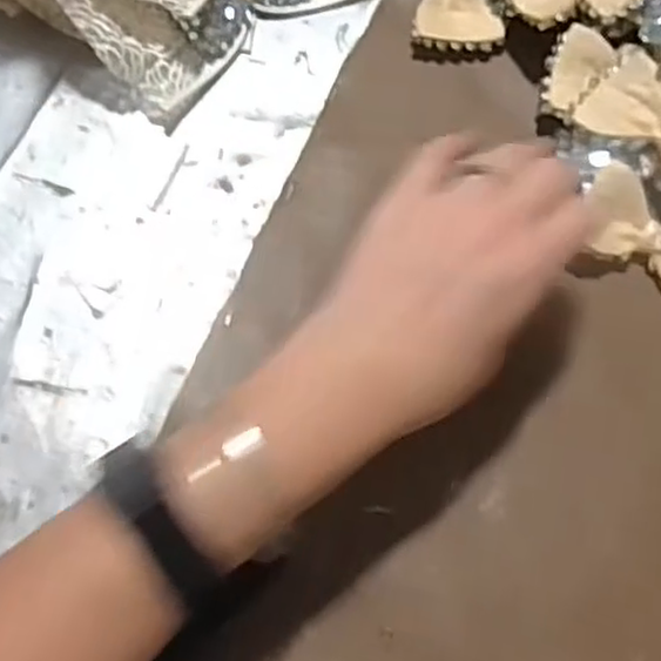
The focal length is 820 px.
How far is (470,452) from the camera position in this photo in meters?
0.39

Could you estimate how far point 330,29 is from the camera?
0.48 m

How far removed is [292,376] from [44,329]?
0.571 feet

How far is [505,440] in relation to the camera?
0.40 metres

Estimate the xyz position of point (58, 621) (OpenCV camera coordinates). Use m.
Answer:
(-0.089, 0.095, 0.267)

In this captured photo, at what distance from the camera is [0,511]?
38.2 centimetres

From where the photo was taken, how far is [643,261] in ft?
1.40

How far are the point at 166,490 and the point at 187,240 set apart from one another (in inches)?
7.17

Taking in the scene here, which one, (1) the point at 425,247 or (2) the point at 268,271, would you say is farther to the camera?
(2) the point at 268,271

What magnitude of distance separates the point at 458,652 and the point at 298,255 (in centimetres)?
20.2

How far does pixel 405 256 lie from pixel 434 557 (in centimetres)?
14.5

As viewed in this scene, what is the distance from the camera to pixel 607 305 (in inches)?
16.65

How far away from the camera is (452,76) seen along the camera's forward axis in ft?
1.53

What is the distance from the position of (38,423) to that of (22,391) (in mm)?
19

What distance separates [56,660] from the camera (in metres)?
0.27

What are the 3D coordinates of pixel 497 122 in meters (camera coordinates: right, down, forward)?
(0.093, -0.117, 0.459)

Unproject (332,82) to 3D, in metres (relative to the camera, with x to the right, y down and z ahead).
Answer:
(0.001, -0.143, 0.464)

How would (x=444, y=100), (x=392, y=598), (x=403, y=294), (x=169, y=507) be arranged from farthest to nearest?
(x=444, y=100), (x=392, y=598), (x=403, y=294), (x=169, y=507)

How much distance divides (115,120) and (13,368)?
153 mm

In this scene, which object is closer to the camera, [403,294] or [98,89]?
[403,294]

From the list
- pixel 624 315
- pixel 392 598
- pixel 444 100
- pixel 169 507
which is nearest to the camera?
pixel 169 507

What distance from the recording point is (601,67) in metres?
0.45

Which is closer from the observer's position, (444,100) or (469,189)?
(469,189)
